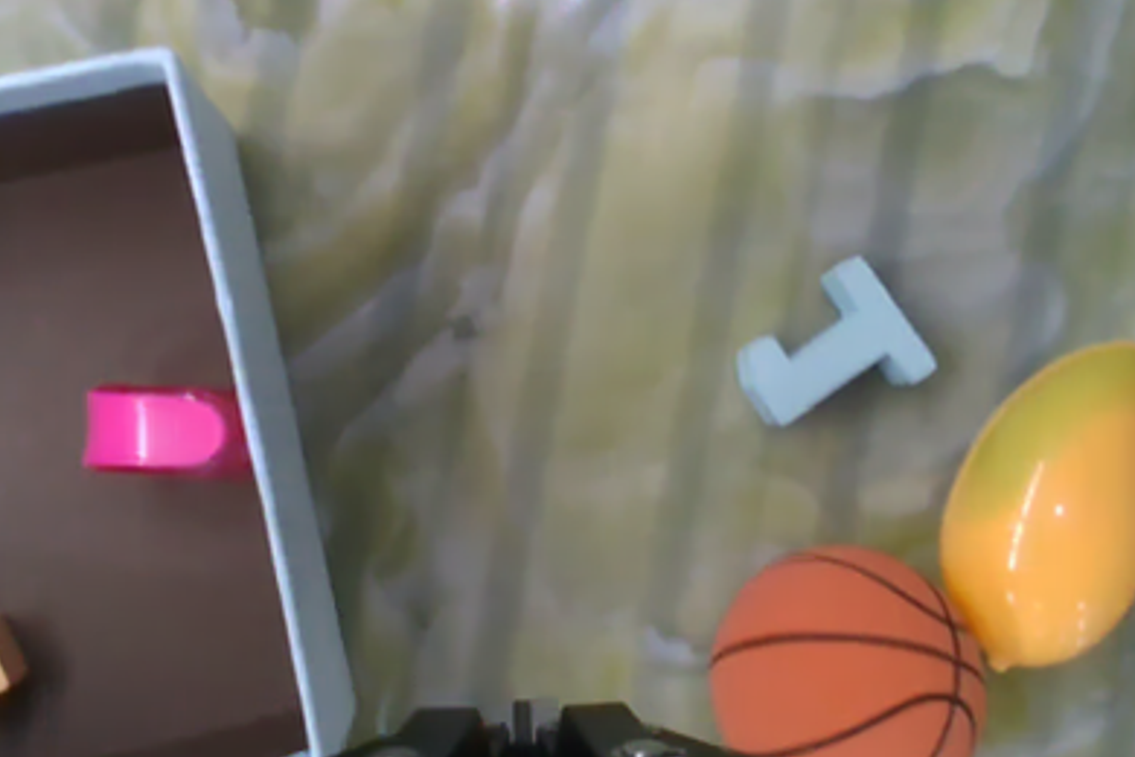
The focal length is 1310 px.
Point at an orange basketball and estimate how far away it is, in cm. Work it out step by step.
Location: (848, 691)
Endpoints: (724, 625), (986, 712)
Span in pixels = √((986 - 724)² + (712 - 625)²) = 276 px
Physical span ≈ 5.7 cm
Distance = focal length · physical span / span in pixels = 1310 · 5.7 / 276 = 27.1 cm
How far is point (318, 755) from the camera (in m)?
0.247
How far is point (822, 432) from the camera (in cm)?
33.1
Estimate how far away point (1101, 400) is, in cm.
30.9
